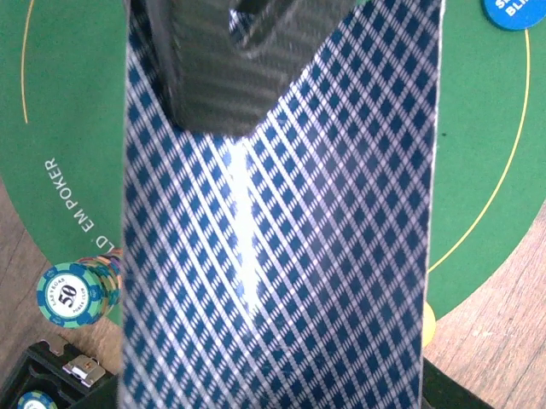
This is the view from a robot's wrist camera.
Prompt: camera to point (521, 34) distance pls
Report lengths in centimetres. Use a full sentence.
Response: The camera is separated from point (521, 34) by 25.4 centimetres.

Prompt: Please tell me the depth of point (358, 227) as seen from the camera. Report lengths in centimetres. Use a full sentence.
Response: The scene depth at point (358, 227) is 5.7 centimetres.

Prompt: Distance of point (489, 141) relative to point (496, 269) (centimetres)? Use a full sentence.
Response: Point (489, 141) lies at a distance from point (496, 269) of about 10.2 centimetres.

